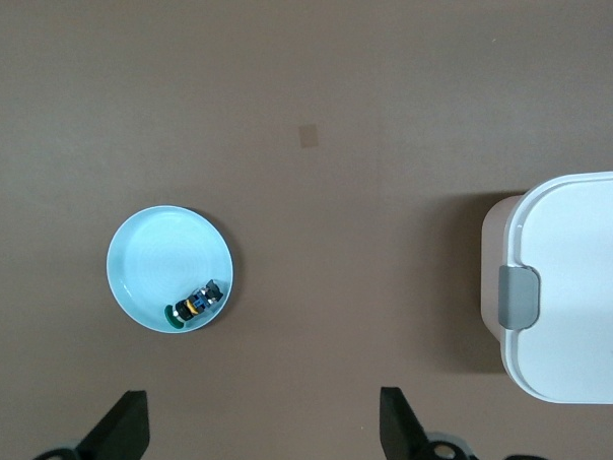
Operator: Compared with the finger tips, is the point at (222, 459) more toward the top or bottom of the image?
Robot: Bottom
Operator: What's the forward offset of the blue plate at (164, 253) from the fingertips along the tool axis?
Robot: Approx. 40.8 cm
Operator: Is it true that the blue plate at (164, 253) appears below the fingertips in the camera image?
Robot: No
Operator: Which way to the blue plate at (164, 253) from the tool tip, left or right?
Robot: Left
